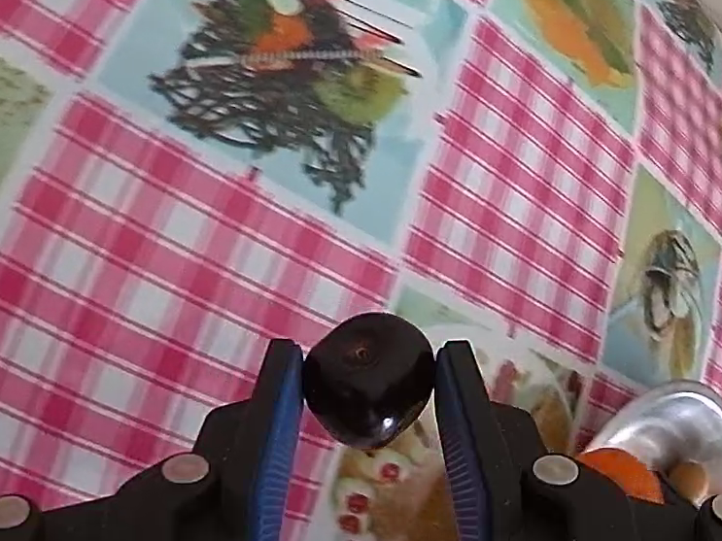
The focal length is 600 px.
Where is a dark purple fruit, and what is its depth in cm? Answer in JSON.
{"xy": [370, 372], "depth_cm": 11.7}
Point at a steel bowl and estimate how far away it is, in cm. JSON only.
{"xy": [672, 424], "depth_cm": 27.3}
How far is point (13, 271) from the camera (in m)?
0.144
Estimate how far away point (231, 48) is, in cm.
19.2
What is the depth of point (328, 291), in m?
0.195
